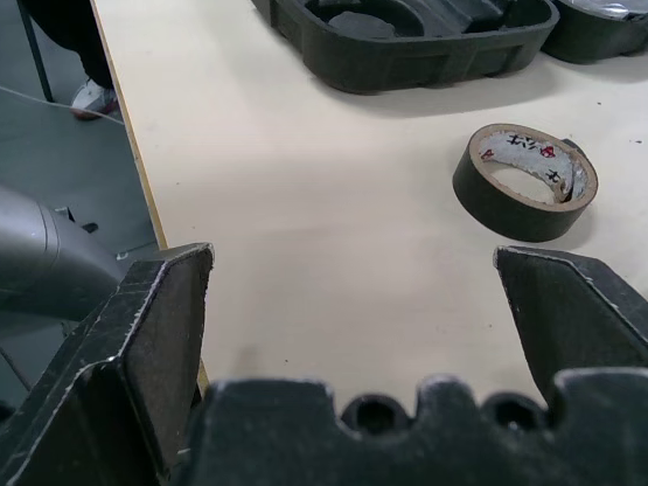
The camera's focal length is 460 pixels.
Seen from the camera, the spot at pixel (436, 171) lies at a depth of 0.183m.
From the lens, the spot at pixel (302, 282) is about 0.139m away.
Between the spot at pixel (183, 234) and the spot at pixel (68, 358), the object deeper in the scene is the spot at pixel (183, 234).
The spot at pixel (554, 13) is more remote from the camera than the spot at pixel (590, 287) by 0.158m.
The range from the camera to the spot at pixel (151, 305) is 0.067m.
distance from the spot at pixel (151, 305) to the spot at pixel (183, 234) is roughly 0.081m
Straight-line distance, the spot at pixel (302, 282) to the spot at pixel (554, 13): 0.198m.
